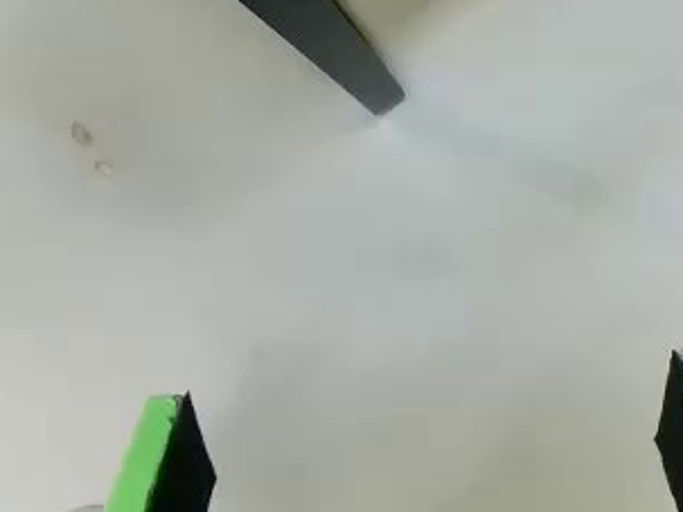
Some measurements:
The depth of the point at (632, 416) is 0.228 m.
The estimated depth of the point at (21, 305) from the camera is 0.267 m.
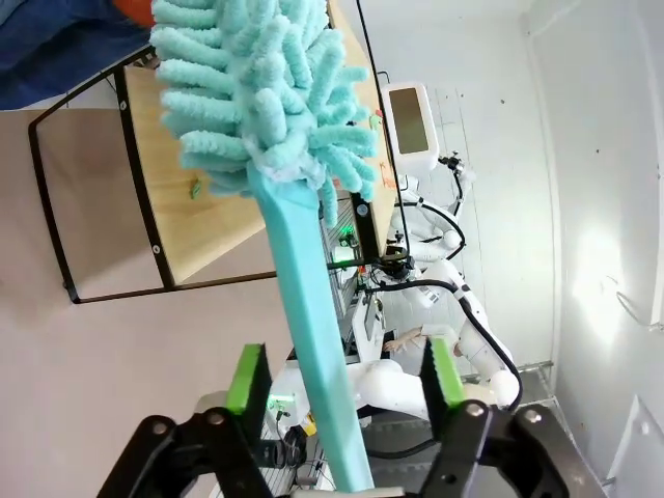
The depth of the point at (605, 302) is 2.478 m.
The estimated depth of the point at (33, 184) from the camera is 0.309 m.
